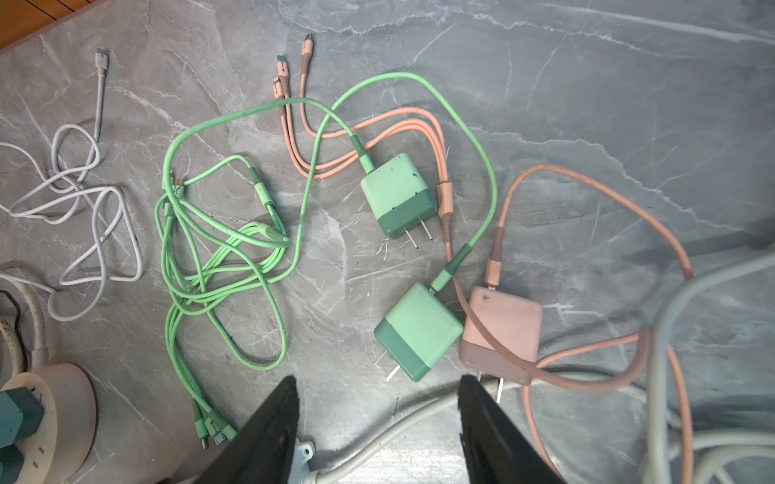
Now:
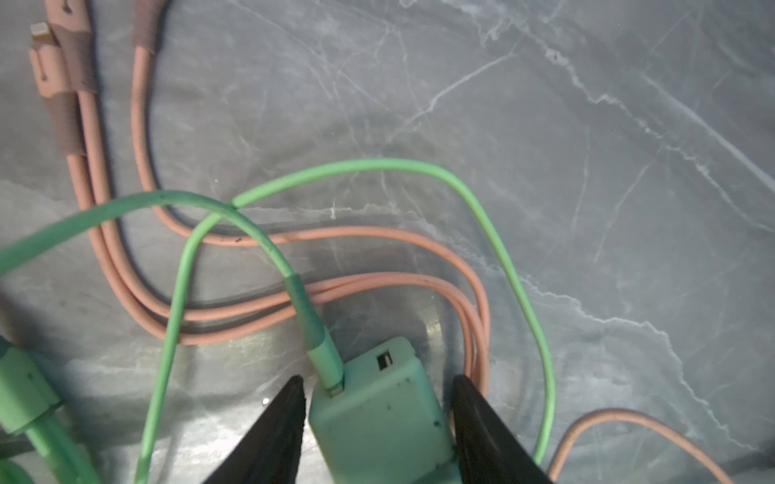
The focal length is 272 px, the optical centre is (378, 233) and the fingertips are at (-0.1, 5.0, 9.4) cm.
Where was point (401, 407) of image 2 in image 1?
[397, 169]
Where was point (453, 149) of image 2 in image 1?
[427, 75]
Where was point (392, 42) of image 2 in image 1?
[394, 41]
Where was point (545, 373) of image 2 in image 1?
[489, 173]
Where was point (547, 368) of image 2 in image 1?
[489, 169]
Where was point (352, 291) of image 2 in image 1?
[379, 139]
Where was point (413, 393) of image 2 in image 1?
[401, 162]
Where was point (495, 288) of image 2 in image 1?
[459, 135]
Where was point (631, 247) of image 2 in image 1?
[554, 96]
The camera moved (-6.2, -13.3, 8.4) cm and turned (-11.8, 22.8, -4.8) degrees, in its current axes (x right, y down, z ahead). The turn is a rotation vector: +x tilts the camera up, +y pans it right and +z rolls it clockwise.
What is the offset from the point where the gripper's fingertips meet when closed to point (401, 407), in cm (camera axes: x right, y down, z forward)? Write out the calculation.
In image 1: (397, 169)
Lens distortion: small
With the camera's turn undone = (397, 169) rotated by (11.8, -22.8, 4.8) degrees = (291, 97)
Disparity in y = 97 - 407 = -310 px
Pixels from centre = 97 - 233 = -136 px
Depth = (focal length · move down - pixels from centre · move ahead) / disparity = (272 · (-13.3) - (-136) · 8.4) / (-310) = (-3617.6 - (-1142.4)) / (-310) = -2475.2 / (-310) = 8.0 cm
Right of the camera ≈ 0.7 cm
Down from the camera ≈ 4.8 cm
From the fingertips = (right, down, depth) - fingertips = (0.7, 4.8, 8.0) - (-0.1, 5.0, 9.4) = (0.8, -0.2, -1.4) cm
Between the fingers? yes
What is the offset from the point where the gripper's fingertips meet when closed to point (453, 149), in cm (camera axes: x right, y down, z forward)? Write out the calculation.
In image 1: (427, 75)
Lens distortion: small, but non-square pixels can throw off triangulation
Depth by eye ≈ 11.1 cm
Right of the camera ≈ 3.1 cm
Down from the camera ≈ -3.2 cm
From the fingertips = (right, down, depth) - fingertips = (3.1, -3.2, 11.1) - (-0.1, 5.0, 9.4) = (3.2, -8.2, 1.7) cm
Between the fingers? no
